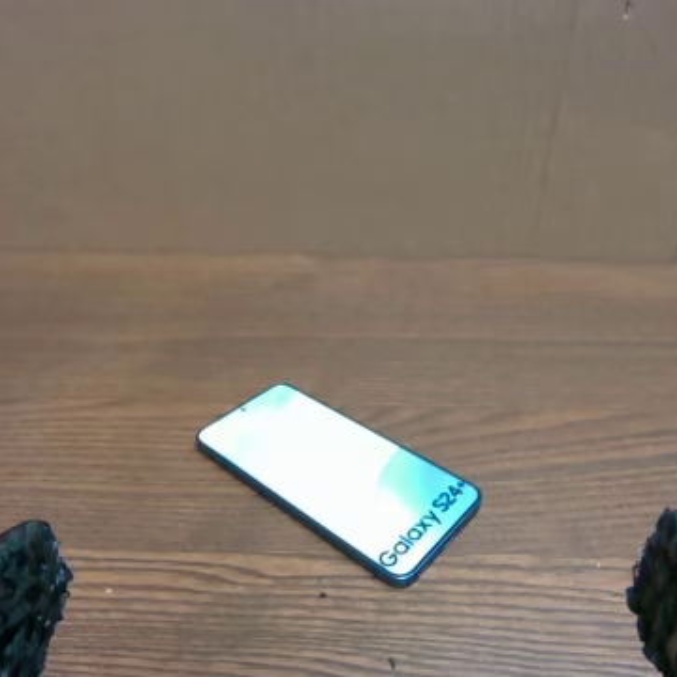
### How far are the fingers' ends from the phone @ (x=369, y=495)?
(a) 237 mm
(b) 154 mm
(a) 237 mm

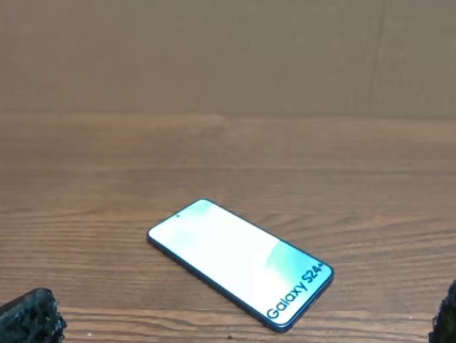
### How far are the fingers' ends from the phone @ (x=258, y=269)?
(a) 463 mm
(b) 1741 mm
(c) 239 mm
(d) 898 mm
(c) 239 mm

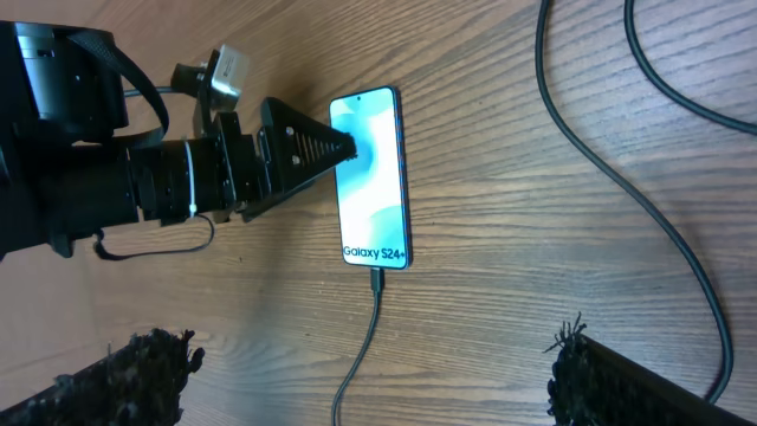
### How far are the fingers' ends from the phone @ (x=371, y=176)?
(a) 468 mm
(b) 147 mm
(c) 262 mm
(c) 262 mm

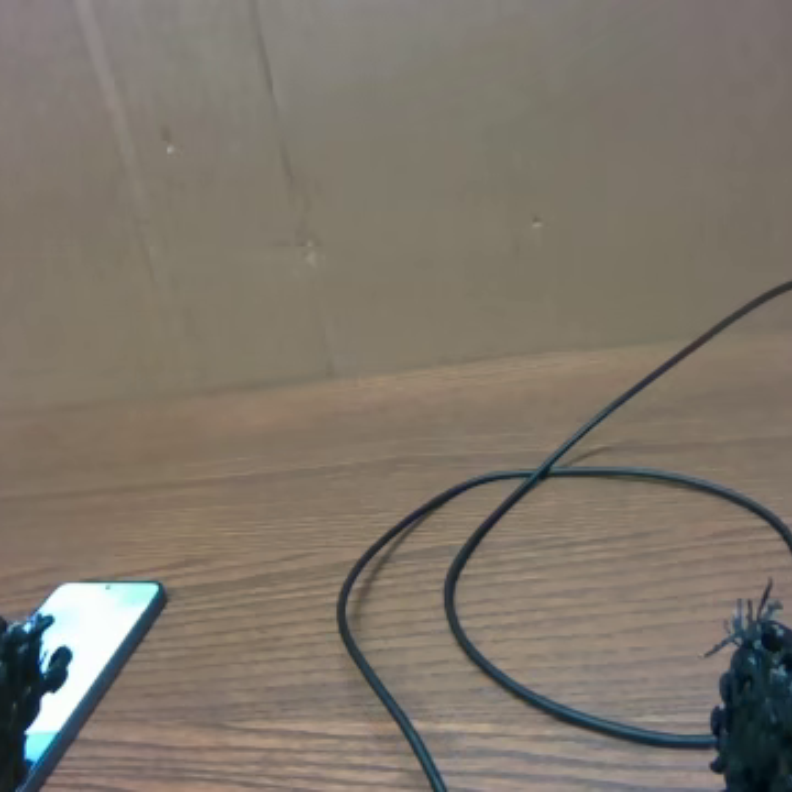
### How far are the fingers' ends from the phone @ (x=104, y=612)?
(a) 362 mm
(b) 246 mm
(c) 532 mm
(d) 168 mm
(a) 362 mm

